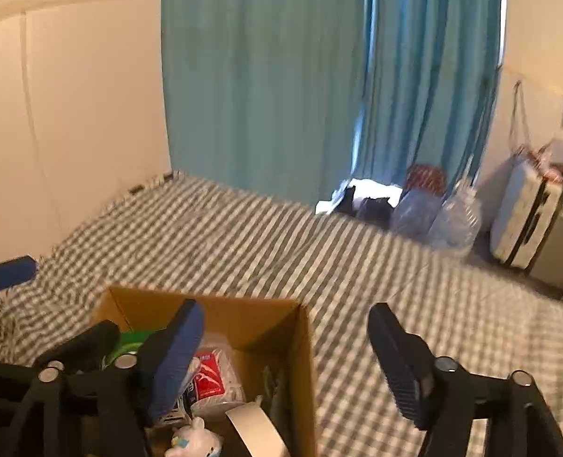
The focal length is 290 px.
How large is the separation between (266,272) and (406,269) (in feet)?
0.72

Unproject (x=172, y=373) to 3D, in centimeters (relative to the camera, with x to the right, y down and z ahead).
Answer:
(-3.9, 5.2, 8.9)

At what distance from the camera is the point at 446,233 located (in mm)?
1296

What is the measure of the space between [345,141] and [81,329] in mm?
1789

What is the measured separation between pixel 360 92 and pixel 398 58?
38.2cm

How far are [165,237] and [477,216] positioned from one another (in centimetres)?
143.0

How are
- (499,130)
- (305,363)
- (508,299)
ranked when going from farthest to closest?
(499,130) → (508,299) → (305,363)

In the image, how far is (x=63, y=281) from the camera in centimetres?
39.2

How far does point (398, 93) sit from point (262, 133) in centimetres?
123.7

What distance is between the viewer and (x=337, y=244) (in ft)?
1.57

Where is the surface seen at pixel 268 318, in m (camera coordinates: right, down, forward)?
(-0.014, 0.094, 0.291)

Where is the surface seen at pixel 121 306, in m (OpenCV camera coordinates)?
(-0.176, 0.085, 0.274)

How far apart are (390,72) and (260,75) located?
48.10 inches

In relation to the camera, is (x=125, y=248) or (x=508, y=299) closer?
(x=508, y=299)

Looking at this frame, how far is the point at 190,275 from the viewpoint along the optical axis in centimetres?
43.8

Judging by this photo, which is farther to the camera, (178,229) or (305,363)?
(178,229)

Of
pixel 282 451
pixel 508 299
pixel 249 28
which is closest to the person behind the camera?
pixel 282 451

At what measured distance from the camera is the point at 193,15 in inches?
23.76

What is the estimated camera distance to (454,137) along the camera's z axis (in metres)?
1.69

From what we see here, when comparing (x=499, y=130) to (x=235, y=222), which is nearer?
(x=235, y=222)

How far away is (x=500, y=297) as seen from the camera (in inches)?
13.83

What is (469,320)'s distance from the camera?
33.3 cm

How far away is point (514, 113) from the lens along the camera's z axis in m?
1.27
